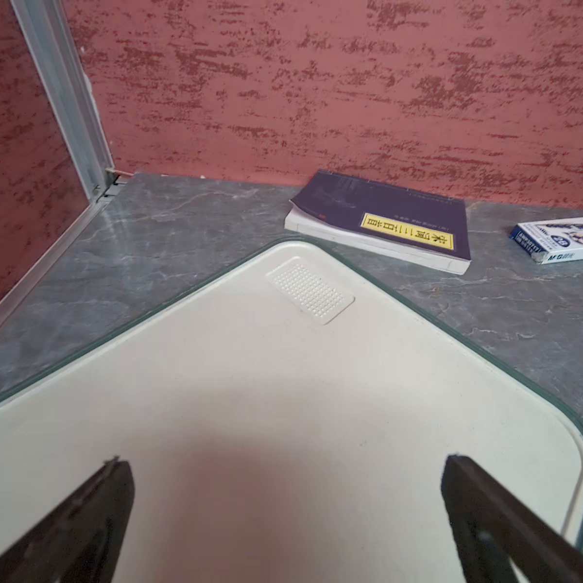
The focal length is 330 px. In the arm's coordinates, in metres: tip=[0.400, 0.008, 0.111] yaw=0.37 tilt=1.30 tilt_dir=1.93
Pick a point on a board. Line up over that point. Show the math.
Board: at (279, 352)
Spot straight below the gripper: (279, 554)
Error right in the picture ≈ -0.002 m
Error up in the picture ≈ 0.113 m
Picture right, in the arm's axes = (cos(yaw), sin(yaw)) = (cos(0.37), sin(0.37)) = (0.932, 0.362)
Picture up, in the arm's axes = (-sin(yaw), cos(yaw)) = (-0.362, 0.932)
Move = error right × picture right + error up × picture up = -0.002 × (0.932, 0.362) + 0.113 × (-0.362, 0.932) = (-0.043, 0.105) m
Goal = tip + move = (0.400, 0.008) + (-0.043, 0.105) = (0.357, 0.113) m
Length of the move = √((-0.043)² + 0.105²) = 0.113 m
Lined up before moving (within 0.02 m)? 0.113 ≥ 0.02, so no
